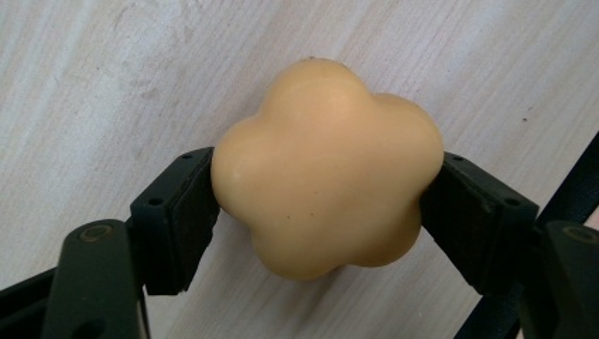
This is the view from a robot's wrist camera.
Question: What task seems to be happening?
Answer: A gripper is grasping a rounded, lobed object on a wood-grain surface.

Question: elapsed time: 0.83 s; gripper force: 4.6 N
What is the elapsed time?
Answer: The elapsed time is 0.83 s.

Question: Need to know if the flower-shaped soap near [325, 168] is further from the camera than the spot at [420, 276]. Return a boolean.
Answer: false

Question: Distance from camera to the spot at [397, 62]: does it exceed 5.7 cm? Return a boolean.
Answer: true

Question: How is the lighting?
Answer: Fairly even, with soft shadows

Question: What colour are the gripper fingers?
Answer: Black

